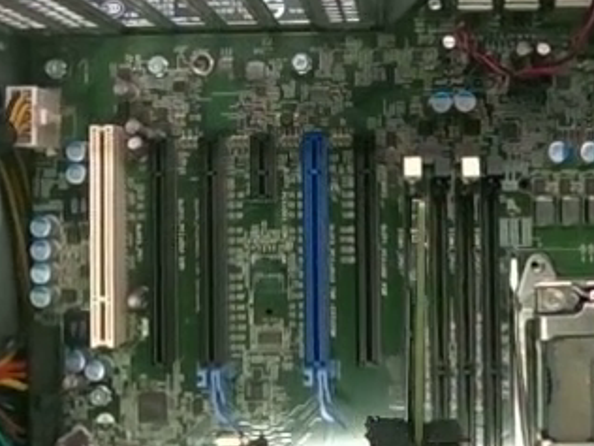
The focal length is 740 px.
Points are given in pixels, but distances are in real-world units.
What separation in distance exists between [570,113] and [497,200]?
0.05 metres

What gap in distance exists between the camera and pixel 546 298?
0.28 metres

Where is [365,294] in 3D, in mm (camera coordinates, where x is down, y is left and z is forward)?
(28, -28, 296)

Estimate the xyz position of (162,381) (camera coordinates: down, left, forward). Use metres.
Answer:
(0.063, 0.053, 0.310)

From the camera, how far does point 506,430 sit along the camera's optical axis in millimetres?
291

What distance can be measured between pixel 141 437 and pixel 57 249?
83 mm

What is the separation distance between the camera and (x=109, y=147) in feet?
0.96

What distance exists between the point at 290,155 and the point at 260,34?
5.1 centimetres

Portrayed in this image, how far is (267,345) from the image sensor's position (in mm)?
304

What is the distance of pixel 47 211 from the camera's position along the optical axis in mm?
313

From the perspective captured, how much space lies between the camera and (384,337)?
0.30m

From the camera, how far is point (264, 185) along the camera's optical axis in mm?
291

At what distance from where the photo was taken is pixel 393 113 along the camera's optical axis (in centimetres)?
29.4

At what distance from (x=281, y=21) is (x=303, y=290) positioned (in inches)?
4.18
